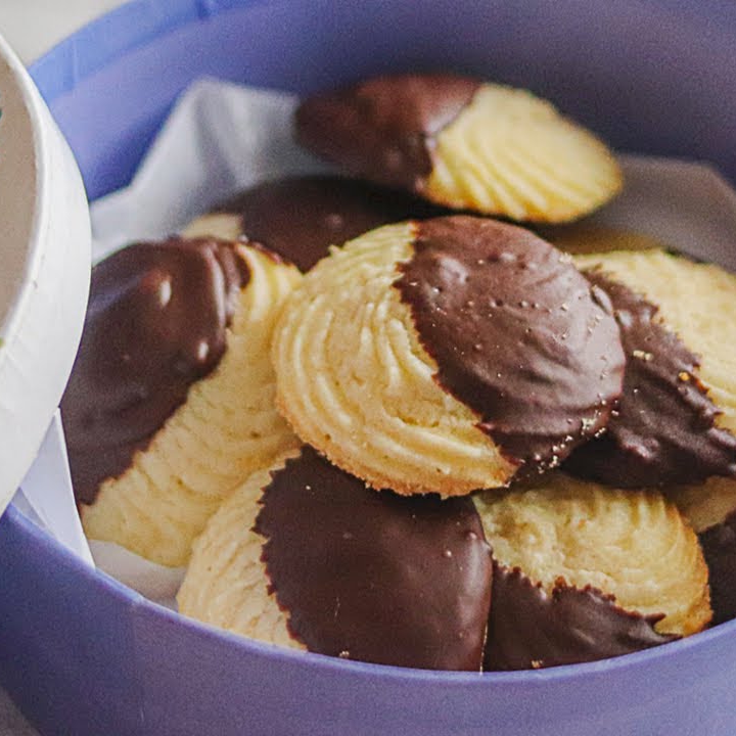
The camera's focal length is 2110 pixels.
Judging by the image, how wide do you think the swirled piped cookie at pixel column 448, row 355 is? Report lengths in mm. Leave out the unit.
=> 58
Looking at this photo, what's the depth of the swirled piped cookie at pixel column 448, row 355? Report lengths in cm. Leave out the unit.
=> 35.1
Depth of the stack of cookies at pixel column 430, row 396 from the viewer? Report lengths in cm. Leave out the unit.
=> 35.0
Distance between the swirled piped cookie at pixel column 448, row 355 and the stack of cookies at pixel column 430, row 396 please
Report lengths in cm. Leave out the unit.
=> 0.7
